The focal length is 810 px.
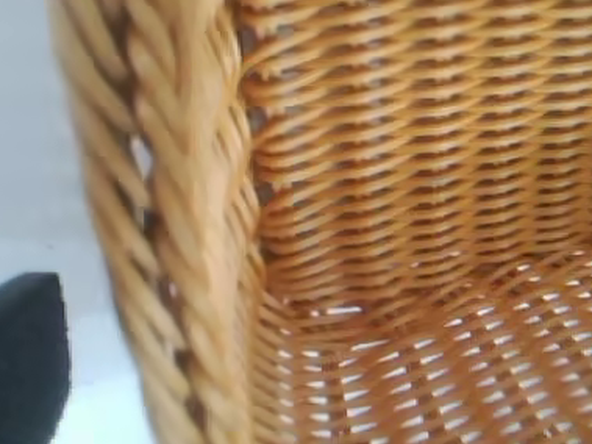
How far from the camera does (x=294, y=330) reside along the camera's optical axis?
0.770 feet

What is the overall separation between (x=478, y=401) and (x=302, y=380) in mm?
49

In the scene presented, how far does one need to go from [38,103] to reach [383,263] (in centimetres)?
10.3

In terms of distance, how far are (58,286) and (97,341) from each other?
122mm

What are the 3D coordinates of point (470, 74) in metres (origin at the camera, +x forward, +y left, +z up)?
(0.211, -0.047, 0.039)

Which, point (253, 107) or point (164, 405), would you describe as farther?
point (253, 107)

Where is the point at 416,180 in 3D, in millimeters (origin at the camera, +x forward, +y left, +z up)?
(223, -34, 12)

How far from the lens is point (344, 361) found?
0.23 metres

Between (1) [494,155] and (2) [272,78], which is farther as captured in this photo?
(1) [494,155]

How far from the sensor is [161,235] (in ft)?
0.44

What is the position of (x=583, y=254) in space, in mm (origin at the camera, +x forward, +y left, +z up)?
(258, -93, -10)

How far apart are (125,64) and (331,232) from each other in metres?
0.11

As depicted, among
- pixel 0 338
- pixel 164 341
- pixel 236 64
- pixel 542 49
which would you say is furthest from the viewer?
pixel 542 49

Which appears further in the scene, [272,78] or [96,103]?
[272,78]

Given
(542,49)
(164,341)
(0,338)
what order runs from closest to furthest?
1. (0,338)
2. (164,341)
3. (542,49)

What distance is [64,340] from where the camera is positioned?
0.419 feet

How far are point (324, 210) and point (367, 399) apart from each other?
0.178 ft

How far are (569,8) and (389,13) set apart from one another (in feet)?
0.17

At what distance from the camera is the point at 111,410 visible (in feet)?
0.84

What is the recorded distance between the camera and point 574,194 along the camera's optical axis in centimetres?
24.4

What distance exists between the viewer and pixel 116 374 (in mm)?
250

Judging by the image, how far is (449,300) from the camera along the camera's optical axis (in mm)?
250

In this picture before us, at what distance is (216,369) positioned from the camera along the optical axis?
14.9cm
